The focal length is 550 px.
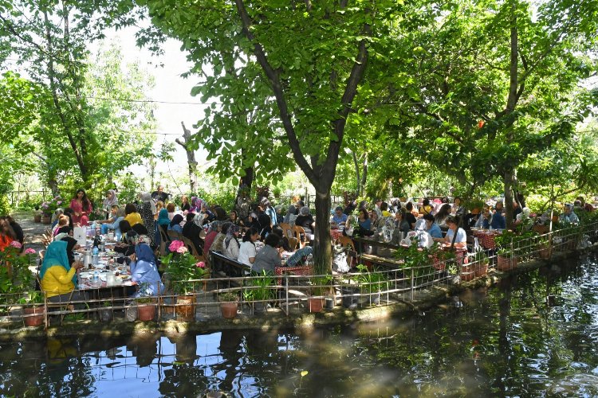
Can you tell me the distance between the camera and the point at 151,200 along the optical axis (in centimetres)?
1517

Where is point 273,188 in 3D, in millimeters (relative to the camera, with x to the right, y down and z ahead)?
(-1681, -720, 36531)

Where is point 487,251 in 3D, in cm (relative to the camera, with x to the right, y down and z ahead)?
(433, 120, 1253)

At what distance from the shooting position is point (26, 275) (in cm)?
961

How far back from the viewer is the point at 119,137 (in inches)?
1031

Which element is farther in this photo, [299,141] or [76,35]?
[76,35]

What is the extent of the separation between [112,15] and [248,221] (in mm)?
7077

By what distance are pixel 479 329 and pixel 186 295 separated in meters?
5.02

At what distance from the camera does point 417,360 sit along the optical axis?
805 centimetres

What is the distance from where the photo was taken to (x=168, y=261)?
922 centimetres

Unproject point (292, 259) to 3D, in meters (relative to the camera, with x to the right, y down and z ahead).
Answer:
(-0.13, 1.20, 10.75)

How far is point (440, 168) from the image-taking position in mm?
13328

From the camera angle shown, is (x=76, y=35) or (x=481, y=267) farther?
(x=76, y=35)

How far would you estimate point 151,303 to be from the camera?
9008mm

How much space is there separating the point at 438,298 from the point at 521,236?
170 inches

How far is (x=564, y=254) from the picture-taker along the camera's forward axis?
50.4 feet

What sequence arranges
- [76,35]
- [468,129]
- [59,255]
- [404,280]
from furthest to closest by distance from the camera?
[76,35] > [468,129] > [404,280] > [59,255]

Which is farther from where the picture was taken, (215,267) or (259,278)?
(215,267)

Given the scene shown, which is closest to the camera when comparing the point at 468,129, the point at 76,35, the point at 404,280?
the point at 404,280

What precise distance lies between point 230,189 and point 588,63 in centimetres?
1889

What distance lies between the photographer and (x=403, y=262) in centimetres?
1183

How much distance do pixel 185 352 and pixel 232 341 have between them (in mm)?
812

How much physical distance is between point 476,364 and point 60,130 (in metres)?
17.4
